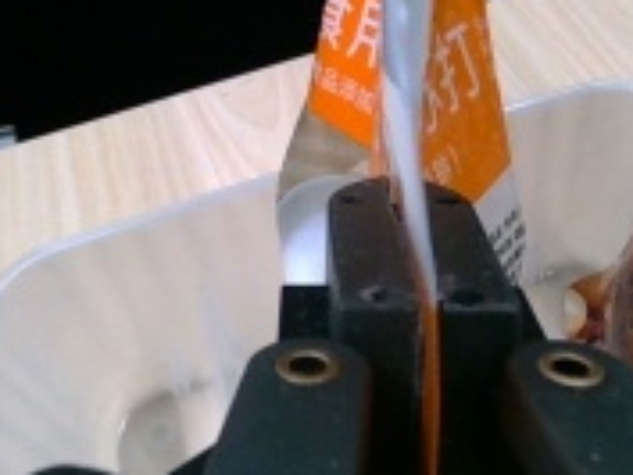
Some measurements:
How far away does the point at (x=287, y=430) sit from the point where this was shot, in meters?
0.064

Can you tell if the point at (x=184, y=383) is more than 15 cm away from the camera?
yes

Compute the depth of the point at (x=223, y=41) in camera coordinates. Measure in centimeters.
91.5

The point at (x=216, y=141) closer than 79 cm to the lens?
yes

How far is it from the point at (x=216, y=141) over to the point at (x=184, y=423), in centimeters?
15.6

